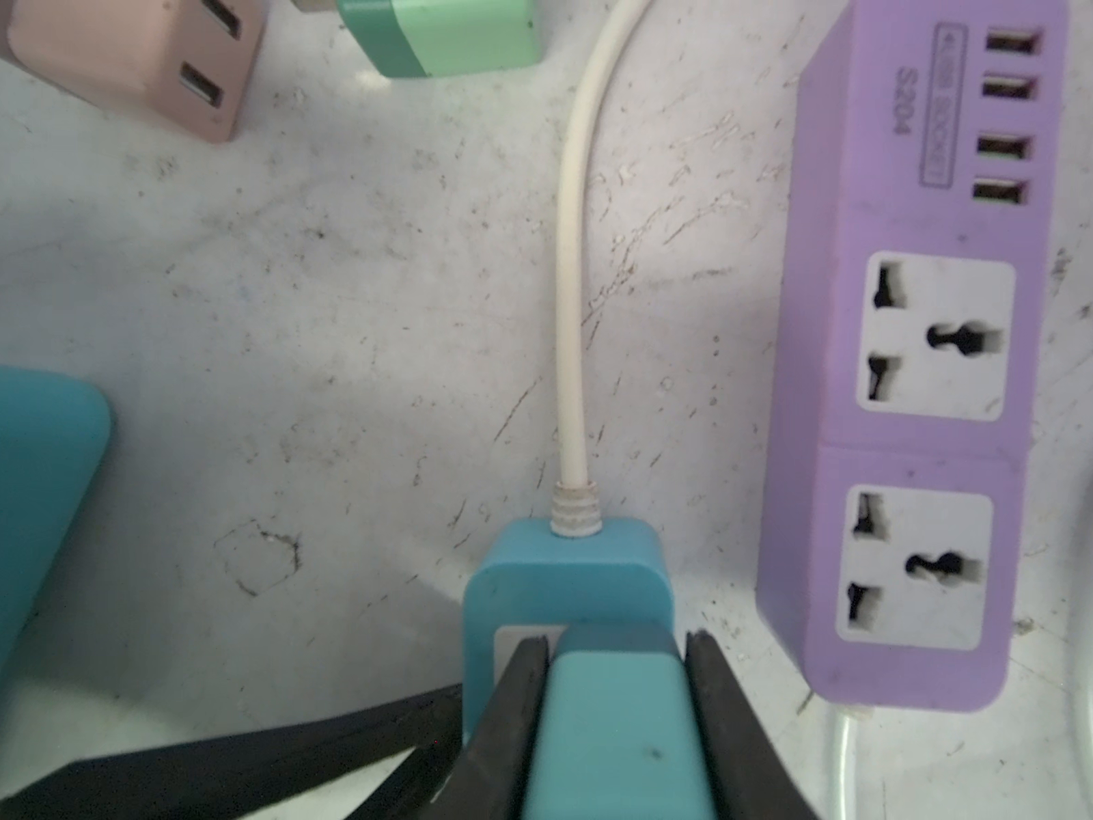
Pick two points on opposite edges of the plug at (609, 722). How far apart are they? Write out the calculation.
True size ≈ 2.4 cm
Edge pixels: (539, 722), (695, 722)
Apparent size = 695 - 539 = 156 px
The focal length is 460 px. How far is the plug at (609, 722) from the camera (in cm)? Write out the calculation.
Distance from the camera = focal length · true size / apparent size = 460 · 2.4 / 156 = 7.1 cm
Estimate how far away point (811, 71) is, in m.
0.125
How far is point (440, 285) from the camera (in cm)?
13.4
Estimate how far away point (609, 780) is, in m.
0.062
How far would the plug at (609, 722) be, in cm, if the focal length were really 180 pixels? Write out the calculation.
Distance from the camera = focal length · true size / apparent size = 180 · 2.4 / 156 = 2.8 cm
